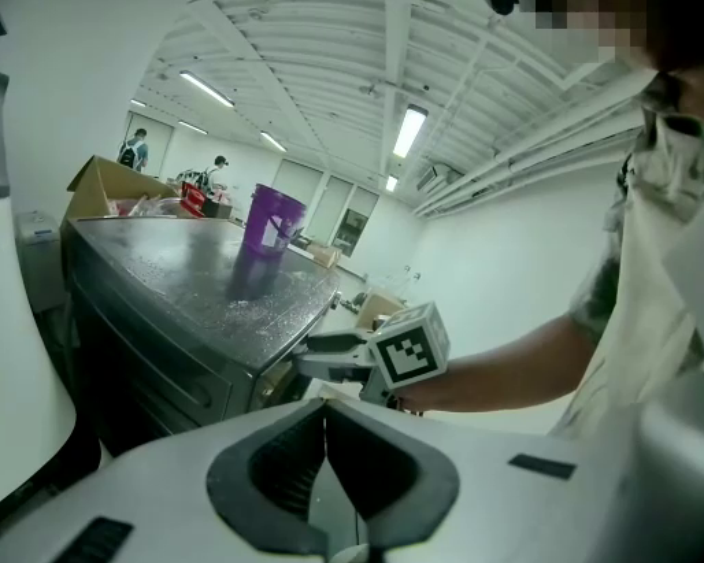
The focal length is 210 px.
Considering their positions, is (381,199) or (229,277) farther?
(381,199)

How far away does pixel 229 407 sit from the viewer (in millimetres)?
196

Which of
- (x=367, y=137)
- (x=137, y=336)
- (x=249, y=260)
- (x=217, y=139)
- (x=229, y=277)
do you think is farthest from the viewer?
(x=217, y=139)

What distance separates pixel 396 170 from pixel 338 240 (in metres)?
2.126

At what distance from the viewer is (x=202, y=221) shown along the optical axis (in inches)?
23.64

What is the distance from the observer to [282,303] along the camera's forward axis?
34.7 centimetres

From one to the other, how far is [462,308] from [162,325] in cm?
255.1

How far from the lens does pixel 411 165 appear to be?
11.348ft

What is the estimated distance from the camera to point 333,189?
511.2 cm

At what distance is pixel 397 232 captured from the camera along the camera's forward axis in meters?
5.081

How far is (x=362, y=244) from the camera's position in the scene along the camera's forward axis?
5182mm

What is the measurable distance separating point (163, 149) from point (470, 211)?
26.984 ft

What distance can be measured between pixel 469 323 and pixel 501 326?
467 millimetres

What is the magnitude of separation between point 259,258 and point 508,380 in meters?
0.556

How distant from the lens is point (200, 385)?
0.194 m

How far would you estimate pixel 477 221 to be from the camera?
2.745 m

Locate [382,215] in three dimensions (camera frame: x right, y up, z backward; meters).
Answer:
(0.781, 1.636, -5.080)

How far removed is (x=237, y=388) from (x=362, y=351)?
15.8 centimetres

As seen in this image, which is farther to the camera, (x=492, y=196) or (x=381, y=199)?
(x=381, y=199)

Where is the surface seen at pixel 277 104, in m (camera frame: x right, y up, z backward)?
(-1.221, 3.205, -2.942)

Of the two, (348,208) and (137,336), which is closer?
(137,336)

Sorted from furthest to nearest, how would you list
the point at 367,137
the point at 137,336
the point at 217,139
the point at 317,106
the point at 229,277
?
the point at 217,139, the point at 367,137, the point at 317,106, the point at 229,277, the point at 137,336

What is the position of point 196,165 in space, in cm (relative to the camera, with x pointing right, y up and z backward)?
(-448.4, 359.6, -471.5)
